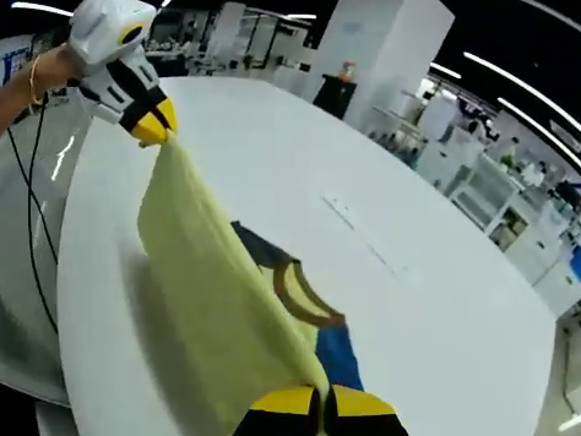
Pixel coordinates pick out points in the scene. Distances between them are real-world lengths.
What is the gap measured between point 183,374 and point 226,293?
6.96 inches

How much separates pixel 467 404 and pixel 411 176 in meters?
0.851

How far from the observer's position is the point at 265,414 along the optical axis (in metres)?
0.070

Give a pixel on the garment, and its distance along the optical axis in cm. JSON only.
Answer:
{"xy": [223, 294], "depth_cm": 15.5}

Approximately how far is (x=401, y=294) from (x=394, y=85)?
3.050 meters

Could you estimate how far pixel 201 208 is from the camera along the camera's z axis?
0.193 metres

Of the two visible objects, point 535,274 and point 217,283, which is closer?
point 217,283

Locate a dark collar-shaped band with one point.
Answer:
(300, 294)

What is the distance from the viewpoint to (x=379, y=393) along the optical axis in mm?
269

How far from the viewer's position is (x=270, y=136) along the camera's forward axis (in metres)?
0.853

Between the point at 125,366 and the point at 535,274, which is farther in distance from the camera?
the point at 535,274

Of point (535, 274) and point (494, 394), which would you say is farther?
point (535, 274)

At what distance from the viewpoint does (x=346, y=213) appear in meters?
0.586

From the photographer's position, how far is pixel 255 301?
0.135m

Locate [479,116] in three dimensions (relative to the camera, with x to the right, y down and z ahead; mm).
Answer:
(3523, -2193, 3808)

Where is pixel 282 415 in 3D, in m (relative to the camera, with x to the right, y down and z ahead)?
(-0.004, 0.066, 0.069)

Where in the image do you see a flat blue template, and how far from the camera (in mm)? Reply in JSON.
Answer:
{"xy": [334, 349], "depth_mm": 305}

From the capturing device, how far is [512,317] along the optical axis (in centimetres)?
45.4

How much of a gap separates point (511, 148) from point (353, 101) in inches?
194.06

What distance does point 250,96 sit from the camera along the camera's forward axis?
129.8 centimetres
